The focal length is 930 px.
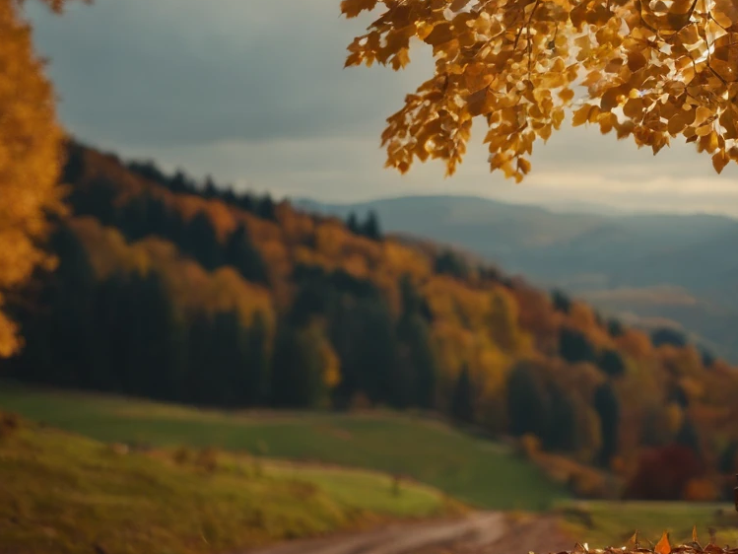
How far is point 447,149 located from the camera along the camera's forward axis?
21.8 ft

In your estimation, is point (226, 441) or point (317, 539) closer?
point (317, 539)

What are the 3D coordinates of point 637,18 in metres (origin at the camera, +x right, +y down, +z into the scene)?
(1.67, -1.61, 5.87)

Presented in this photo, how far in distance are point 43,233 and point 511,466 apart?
180 feet

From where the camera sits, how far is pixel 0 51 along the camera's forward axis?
17.8 meters

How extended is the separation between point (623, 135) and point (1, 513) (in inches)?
428

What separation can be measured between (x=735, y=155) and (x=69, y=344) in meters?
78.3

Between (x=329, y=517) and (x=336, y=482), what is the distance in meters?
11.2

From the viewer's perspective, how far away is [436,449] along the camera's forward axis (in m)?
69.9

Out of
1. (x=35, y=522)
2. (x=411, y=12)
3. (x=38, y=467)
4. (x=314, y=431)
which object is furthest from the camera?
(x=314, y=431)

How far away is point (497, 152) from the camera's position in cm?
670

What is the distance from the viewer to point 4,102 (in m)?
16.8

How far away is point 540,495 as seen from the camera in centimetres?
6171

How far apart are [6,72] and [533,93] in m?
14.3

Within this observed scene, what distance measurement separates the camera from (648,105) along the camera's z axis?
5925 mm

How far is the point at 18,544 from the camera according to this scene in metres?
12.6

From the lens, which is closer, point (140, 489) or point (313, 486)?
point (140, 489)

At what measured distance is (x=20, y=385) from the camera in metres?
73.2

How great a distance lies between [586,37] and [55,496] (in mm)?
12230

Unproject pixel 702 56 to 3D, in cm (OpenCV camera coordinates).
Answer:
(213, -141, 602)

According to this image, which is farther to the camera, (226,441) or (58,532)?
(226,441)

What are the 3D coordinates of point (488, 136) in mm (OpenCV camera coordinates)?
(844, -991, 6630)

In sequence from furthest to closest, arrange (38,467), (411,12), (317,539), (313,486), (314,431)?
(314,431), (313,486), (317,539), (38,467), (411,12)
